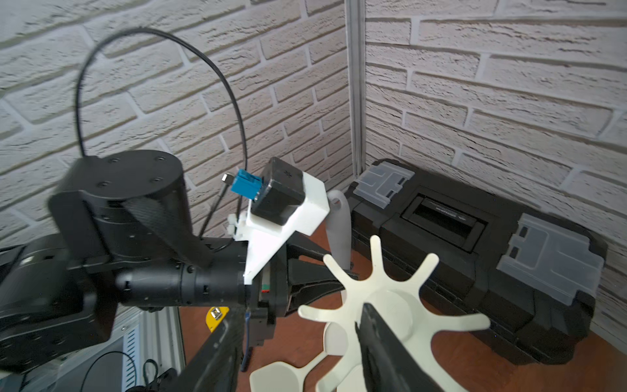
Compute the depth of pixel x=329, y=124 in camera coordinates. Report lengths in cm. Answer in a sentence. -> Measured from the camera, pixel x=329, y=124 is 68.5 cm away.
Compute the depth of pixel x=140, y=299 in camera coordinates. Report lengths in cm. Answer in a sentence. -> Measured from the camera, pixel x=140, y=299 is 17.5 cm away.
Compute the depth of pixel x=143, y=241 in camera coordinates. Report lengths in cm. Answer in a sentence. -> Measured from the camera, pixel x=143, y=241 is 15.1 cm away.
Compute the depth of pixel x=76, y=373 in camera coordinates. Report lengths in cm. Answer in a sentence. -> Measured from the camera, pixel x=76, y=373 is 53.5 cm away.
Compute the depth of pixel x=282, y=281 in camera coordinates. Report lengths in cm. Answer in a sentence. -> Measured from the camera, pixel x=282, y=281 is 18.5 cm away.
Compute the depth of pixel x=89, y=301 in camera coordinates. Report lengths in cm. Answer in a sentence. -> Measured from the camera, pixel x=89, y=301 is 15.7 cm away.
